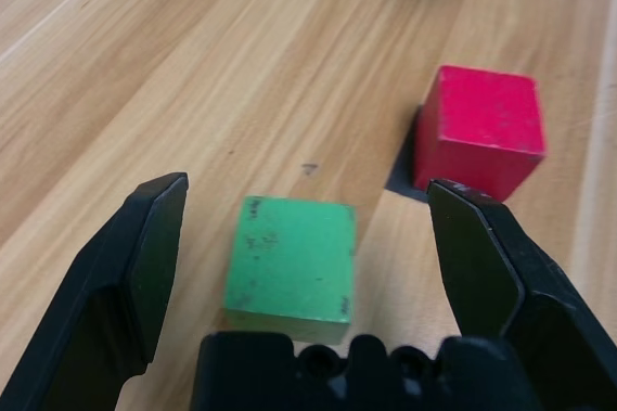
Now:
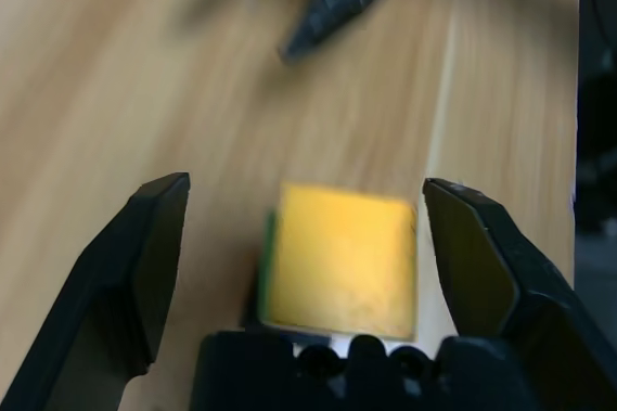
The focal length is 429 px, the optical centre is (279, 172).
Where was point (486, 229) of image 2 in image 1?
on the gripper
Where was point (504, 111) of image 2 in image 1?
out of view
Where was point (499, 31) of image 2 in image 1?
out of view
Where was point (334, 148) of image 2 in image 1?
[490, 45]
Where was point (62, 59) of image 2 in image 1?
out of view
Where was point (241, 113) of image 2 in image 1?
[390, 9]
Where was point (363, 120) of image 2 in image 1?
[522, 26]
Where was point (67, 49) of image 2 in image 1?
out of view
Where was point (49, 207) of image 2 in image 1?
[193, 62]
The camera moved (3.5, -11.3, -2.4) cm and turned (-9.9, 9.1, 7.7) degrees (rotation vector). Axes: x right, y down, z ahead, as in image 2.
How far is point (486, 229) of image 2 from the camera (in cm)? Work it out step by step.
Same point in image 1: it moves with the camera, so can't triangulate
Depth by eye ~ 9.2 cm
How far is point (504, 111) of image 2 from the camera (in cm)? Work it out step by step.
Same point in image 1: out of view, so can't triangulate
Depth by eye ~ 28.2 cm
